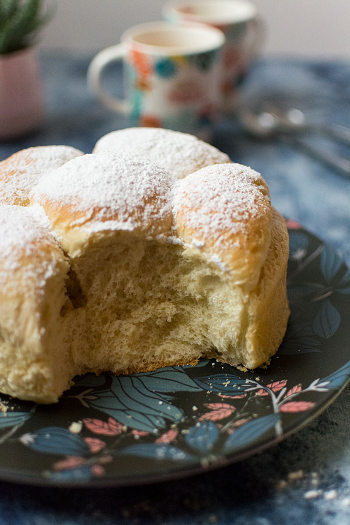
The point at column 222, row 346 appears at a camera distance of 0.476 meters.
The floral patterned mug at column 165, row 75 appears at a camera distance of 0.688 meters.
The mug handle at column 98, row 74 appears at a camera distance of 0.743 meters.
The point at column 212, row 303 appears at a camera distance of 0.474 meters.
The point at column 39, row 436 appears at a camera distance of 0.419 meters.
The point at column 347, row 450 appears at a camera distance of 0.431 meters.
